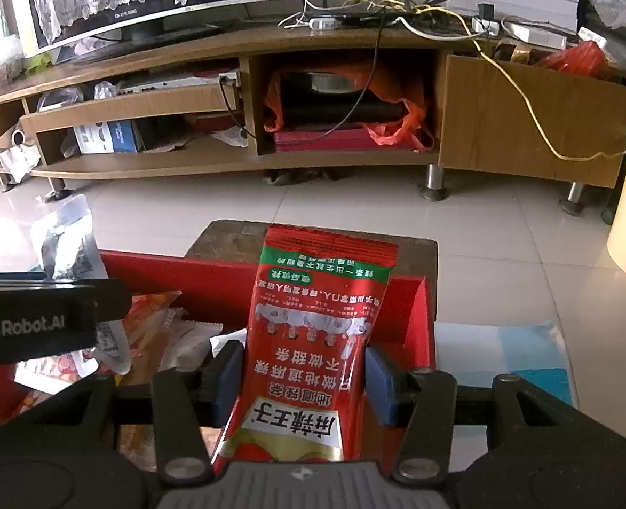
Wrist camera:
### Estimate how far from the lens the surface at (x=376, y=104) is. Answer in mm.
794 millimetres.

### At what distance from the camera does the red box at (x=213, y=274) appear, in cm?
28.1 centimetres.

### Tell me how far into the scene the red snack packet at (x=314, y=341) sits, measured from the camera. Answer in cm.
14.4 centimetres.

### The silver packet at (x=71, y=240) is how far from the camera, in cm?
16.3 centimetres.

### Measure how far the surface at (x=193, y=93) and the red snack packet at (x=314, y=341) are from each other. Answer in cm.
73.8 centimetres.

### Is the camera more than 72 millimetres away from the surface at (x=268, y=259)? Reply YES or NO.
YES.

